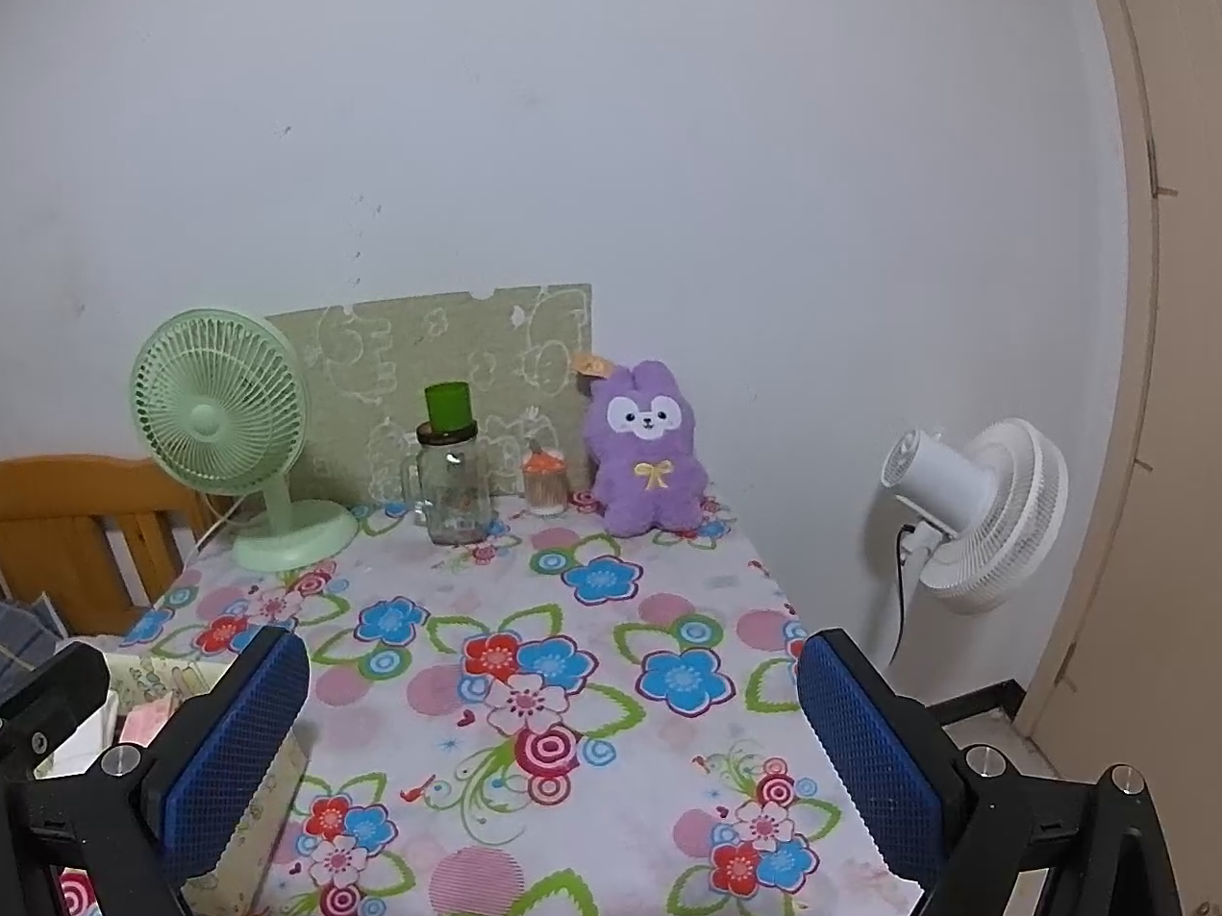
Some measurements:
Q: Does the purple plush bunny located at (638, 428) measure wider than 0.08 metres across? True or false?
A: true
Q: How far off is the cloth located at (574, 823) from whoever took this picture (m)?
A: Maybe 0.332 metres.
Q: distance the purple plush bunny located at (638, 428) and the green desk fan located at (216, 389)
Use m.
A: Around 0.476 metres, point to point.
